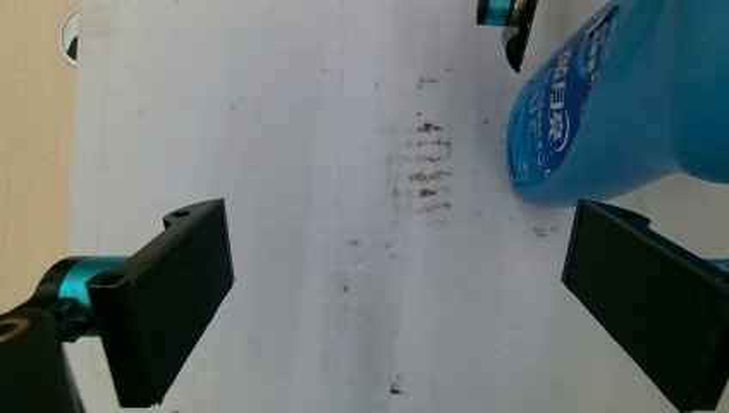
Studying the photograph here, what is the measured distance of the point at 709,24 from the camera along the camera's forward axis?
0.097m

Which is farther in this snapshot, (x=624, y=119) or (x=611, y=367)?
(x=611, y=367)

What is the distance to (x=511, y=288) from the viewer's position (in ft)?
0.814

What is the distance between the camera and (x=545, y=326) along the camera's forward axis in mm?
245

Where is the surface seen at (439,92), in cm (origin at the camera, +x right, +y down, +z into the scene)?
(5.3, -7.9, 26.0)

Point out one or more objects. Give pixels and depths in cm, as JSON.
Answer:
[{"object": "bottle", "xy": [621, 104], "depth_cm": 13.1}]

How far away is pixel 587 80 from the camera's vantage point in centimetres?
15.3

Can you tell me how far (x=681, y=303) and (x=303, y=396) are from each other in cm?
24.1

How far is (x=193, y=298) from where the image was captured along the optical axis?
0.263ft

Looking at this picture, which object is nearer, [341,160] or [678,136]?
[678,136]

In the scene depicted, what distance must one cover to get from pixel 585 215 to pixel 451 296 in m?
0.170

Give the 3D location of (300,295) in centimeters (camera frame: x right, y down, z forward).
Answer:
(-4.3, 6.2, 25.7)

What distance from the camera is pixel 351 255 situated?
25.6cm

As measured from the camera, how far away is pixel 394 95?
26.2 centimetres

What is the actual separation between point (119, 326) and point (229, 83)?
243 mm

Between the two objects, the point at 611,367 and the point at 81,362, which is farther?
the point at 81,362

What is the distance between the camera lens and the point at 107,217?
0.271 m

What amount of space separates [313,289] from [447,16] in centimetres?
21.4
